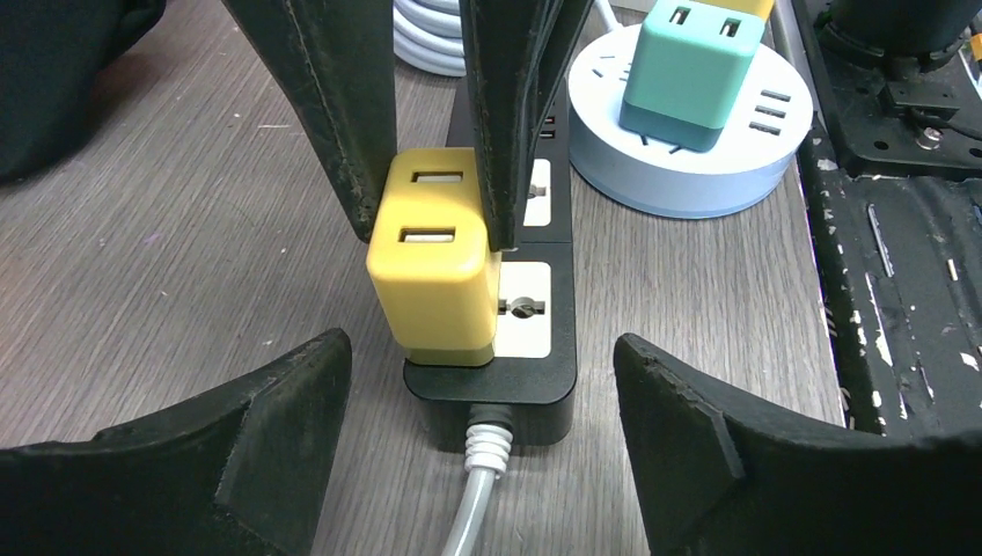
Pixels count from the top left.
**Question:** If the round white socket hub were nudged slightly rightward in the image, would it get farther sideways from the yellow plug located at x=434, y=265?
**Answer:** yes

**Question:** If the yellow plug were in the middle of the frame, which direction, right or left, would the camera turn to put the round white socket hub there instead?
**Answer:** right

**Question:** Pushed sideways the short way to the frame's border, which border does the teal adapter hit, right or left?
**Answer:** right

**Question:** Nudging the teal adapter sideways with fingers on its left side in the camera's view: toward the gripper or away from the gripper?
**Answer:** away from the gripper

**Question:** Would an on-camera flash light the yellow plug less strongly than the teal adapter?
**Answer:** no

